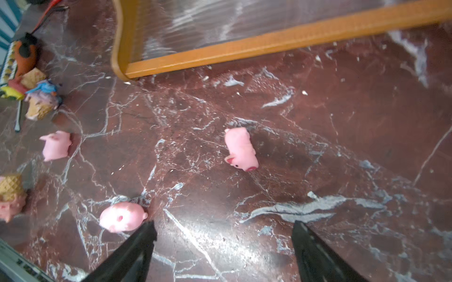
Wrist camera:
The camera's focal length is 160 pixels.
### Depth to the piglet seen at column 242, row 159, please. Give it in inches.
6.1 inches

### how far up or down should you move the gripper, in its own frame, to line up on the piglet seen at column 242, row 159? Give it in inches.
up 0.1 inches

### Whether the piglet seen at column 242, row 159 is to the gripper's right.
yep

